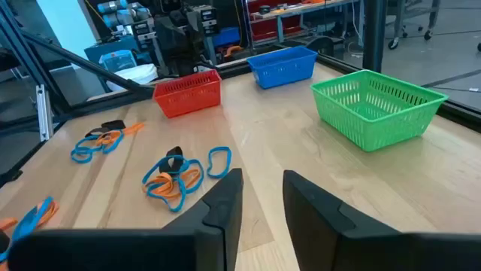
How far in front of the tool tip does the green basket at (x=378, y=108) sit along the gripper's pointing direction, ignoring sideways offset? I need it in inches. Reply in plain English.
Counting only the direction the gripper points, the green basket at (x=378, y=108) is ahead of the jaw tips by 11.7 inches.
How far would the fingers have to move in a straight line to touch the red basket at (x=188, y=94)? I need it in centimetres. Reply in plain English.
Measured at the fingertips, my distance to the red basket at (x=188, y=94) is 45.0 centimetres.
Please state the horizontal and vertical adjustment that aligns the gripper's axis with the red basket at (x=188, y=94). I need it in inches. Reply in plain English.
Aligning the claw with the red basket at (x=188, y=94) in the gripper's frame takes 5.0 inches to the left and 1.8 inches down.
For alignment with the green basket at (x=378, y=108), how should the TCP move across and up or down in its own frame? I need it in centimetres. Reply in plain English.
To line the gripper up with the green basket at (x=378, y=108) in its own frame, it should move 21.5 centimetres to the right and 4.3 centimetres down.
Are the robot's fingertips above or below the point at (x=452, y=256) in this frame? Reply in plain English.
The robot's fingertips appear above the point at (x=452, y=256) in the frame.
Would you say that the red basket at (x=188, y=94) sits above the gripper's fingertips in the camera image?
Yes.
